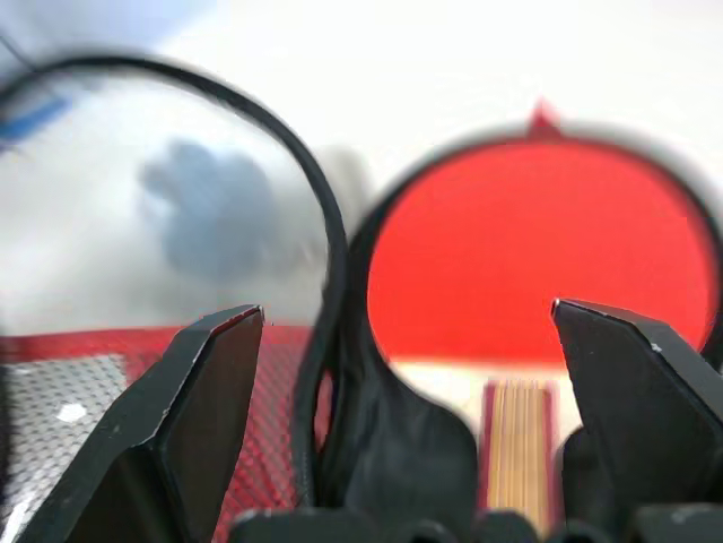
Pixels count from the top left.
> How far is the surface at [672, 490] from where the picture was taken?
6.6 centimeters
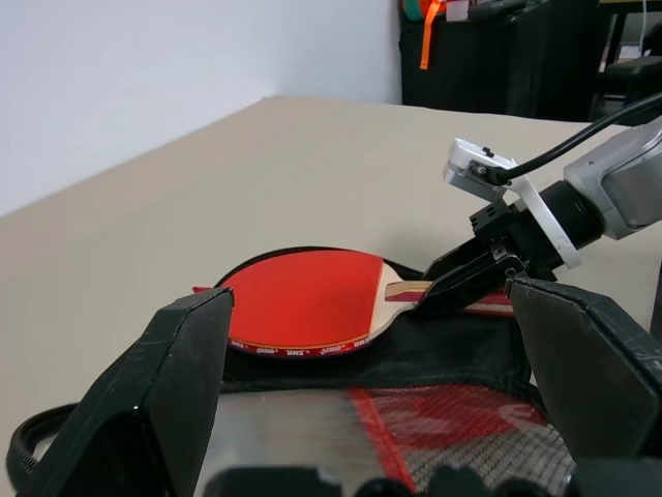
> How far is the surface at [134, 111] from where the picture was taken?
70.9 centimeters
